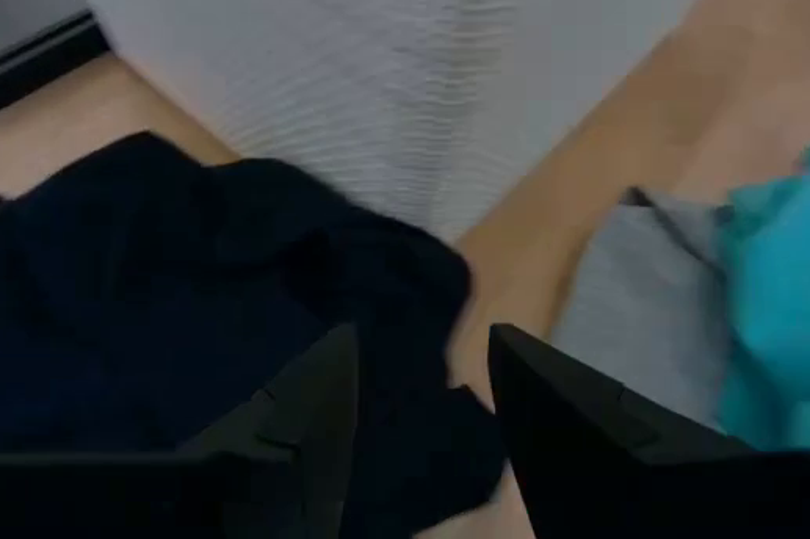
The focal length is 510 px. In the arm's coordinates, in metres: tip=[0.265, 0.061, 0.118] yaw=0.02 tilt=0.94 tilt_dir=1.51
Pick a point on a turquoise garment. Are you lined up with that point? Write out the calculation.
Turquoise garment: pixel (799, 234)
Spot straight below the gripper: (381, 453)
Gap right in the picture ~ 0.184 m
Gap up in the picture ~ 0.089 m
Picture right, in the arm's axes = (cos(yaw), sin(yaw)) = (cos(0.02), sin(0.02)) = (1.000, 0.020)
Picture up, in the arm's axes = (-sin(yaw), cos(yaw)) = (-0.020, 1.000)
Move = gap right * picture right + gap up * picture up = 0.184 * (1.000, 0.020) + 0.089 * (-0.020, 1.000) = (0.182, 0.093) m
Goal = tip + move = (0.265, 0.061) + (0.182, 0.093) = (0.447, 0.154) m
Length of the move = sqrt(0.182**2 + 0.093**2) = 0.204 m
Lined up (within 0.02 m)? 0.204 >= 0.02, so no
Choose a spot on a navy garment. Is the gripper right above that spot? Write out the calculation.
Navy garment: pixel (168, 271)
Spot straight below the gripper: (381, 453)
Gap right in the picture ~ -0.084 m
Gap up in the picture ~ 0.058 m
Picture right, in the arm's axes = (cos(yaw), sin(yaw)) = (cos(0.02), sin(0.02)) = (1.000, 0.020)
Picture up, in the arm's axes = (-sin(yaw), cos(yaw)) = (-0.020, 1.000)
Move = gap right * picture right + gap up * picture up = -0.084 * (1.000, 0.020) + 0.058 * (-0.020, 1.000) = (-0.085, 0.056) m
Goal = tip + move = (0.265, 0.061) + (-0.085, 0.056) = (0.180, 0.117) m
Length of the move = sqrt((-0.085)**2 + 0.056**2) = 0.102 m
Lined up (within 0.02 m)? 0.102 >= 0.02, so no
